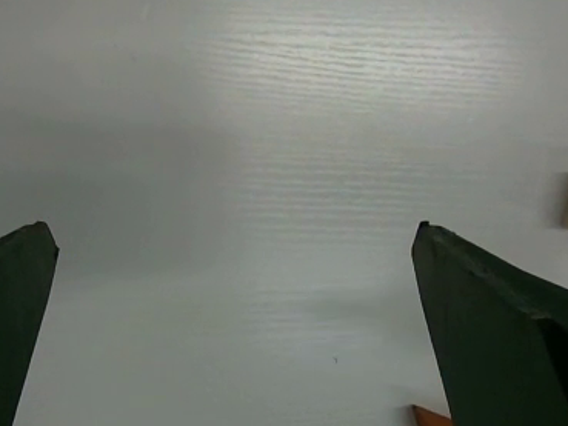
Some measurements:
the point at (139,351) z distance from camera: 11 in
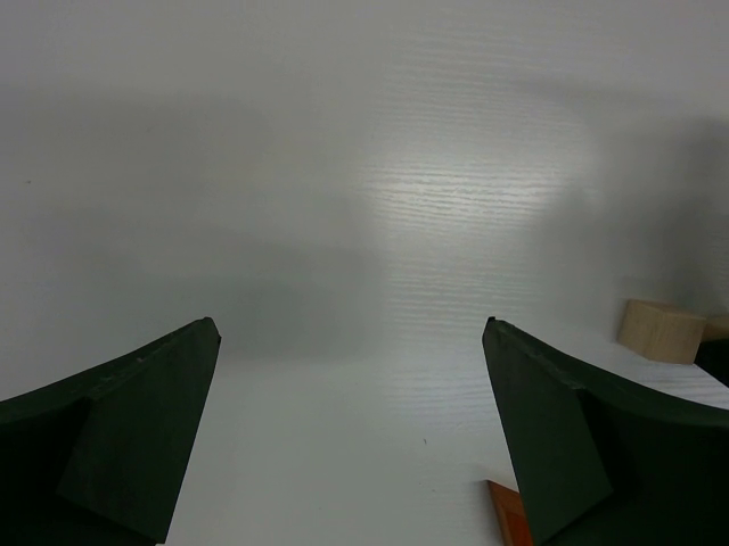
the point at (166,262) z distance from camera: 9 in
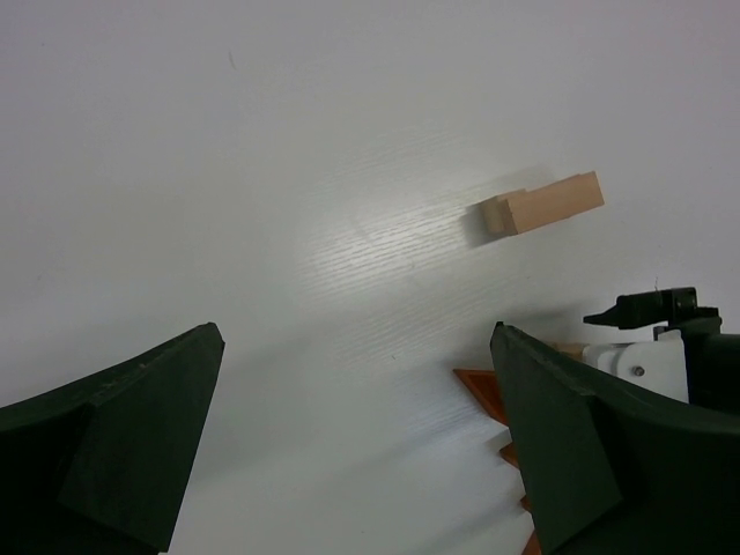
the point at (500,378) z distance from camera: 6 in
